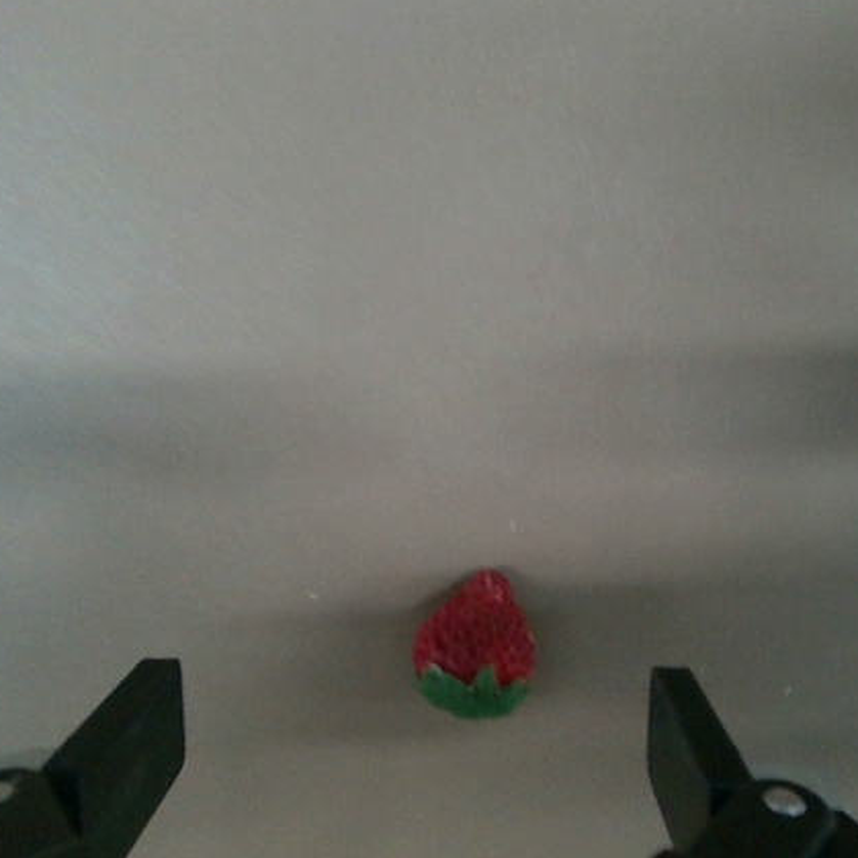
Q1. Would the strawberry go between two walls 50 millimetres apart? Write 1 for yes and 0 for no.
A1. 1

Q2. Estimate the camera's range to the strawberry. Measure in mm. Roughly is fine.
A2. ~200 millimetres

